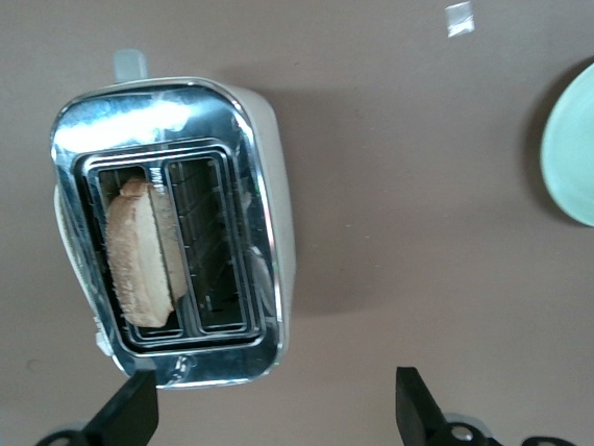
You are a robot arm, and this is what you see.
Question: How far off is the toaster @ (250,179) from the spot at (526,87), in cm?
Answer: 33.9 cm.

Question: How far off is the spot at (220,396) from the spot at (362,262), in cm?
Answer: 27.6 cm.

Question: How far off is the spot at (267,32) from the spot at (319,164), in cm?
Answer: 15.0 cm.

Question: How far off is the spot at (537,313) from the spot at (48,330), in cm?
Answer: 64.0 cm.

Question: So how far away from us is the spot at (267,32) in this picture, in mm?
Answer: 426 mm.

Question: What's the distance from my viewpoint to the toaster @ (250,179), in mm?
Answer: 289 mm.

